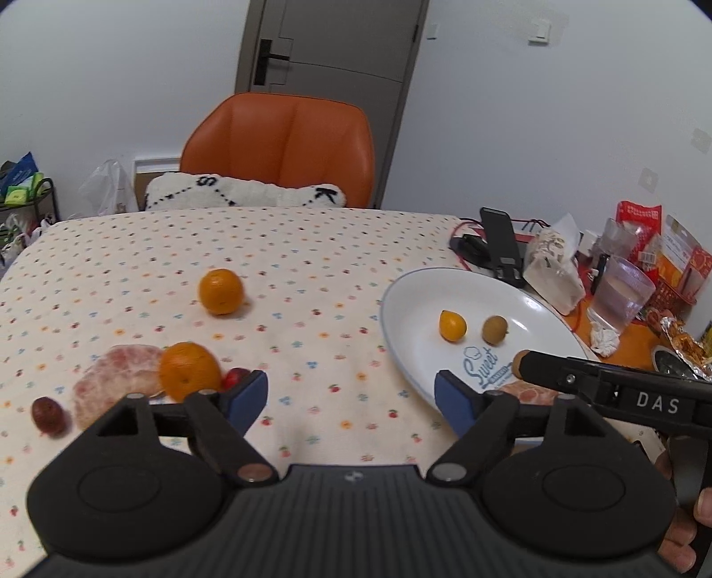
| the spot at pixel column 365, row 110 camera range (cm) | 153.9 |
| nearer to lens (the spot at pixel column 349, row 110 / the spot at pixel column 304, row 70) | spot at pixel column 349, row 110 |
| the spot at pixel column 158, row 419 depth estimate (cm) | 8.4 |
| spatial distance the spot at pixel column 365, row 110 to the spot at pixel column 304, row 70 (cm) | 39.5 |
